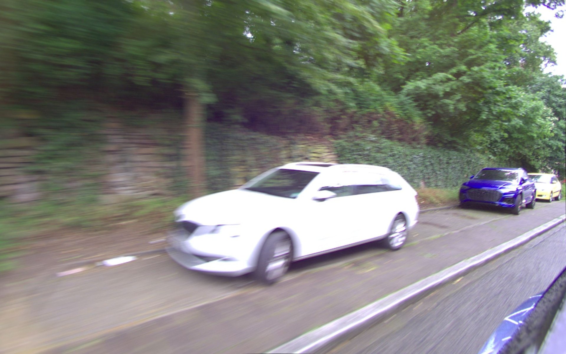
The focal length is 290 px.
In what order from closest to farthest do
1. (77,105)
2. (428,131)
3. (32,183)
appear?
1. (32,183)
2. (77,105)
3. (428,131)

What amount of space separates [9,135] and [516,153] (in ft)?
82.0

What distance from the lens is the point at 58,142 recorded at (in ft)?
15.9

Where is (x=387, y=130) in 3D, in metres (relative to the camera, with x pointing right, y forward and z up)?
(4.13, 11.19, 1.59)

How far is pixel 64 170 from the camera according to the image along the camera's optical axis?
5092mm

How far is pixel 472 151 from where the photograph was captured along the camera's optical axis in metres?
16.8

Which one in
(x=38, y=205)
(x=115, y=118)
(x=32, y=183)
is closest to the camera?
(x=38, y=205)

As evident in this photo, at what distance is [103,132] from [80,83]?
2.89 ft

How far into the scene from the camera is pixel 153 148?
19.9 feet

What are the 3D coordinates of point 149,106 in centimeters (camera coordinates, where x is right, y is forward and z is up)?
(-282, 634, 141)

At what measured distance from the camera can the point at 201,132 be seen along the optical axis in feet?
22.1

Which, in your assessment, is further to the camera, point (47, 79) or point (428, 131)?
point (428, 131)

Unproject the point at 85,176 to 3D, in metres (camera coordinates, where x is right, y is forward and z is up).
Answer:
(-3.54, 5.33, -0.05)

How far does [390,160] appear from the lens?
11020 mm

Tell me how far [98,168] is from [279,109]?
4.56 meters

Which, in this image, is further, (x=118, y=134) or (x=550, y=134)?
(x=550, y=134)

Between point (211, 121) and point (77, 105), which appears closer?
point (77, 105)

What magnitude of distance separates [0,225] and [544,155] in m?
27.5

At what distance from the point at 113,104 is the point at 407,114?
10160mm

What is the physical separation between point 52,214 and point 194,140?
2940 mm

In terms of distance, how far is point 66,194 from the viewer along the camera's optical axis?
16.8ft

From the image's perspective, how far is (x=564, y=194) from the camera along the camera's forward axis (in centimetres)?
1849

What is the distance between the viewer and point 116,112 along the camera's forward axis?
5515 mm
